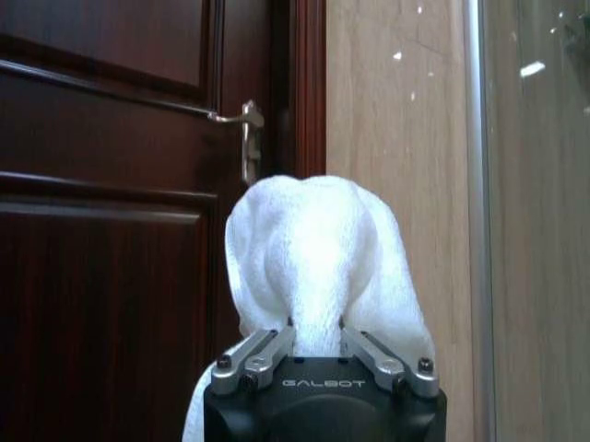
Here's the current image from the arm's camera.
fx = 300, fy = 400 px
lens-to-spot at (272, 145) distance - 67.0 cm
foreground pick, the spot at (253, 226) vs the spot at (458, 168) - the spot at (253, 226)
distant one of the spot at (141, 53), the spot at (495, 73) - the spot at (495, 73)
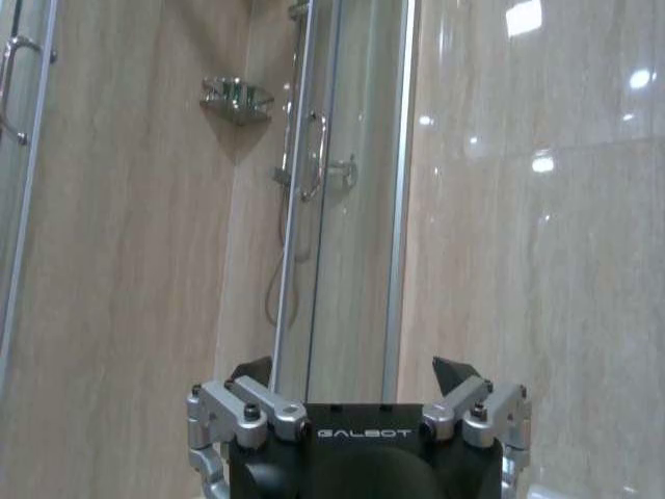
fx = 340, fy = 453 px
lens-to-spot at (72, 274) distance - 104.2 cm
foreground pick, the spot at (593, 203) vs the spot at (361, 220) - the spot at (593, 203)
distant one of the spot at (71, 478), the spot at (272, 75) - the spot at (272, 75)
